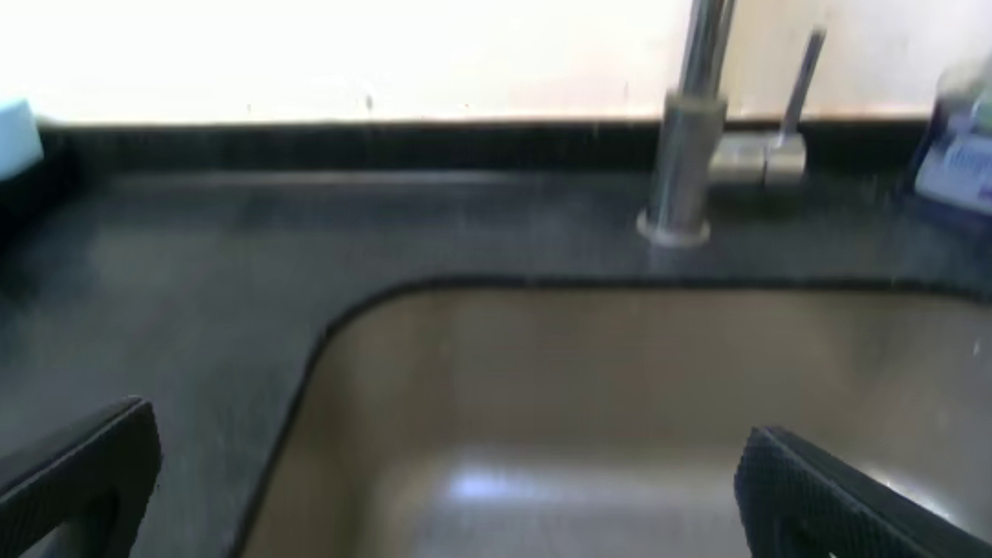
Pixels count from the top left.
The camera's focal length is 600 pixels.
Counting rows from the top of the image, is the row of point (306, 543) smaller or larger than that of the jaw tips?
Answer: larger
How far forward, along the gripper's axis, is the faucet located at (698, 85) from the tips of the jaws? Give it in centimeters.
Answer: 28.3 centimeters
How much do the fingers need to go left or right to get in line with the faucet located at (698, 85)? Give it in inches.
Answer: 5.6 inches to the right
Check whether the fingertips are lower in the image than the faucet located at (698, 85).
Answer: yes
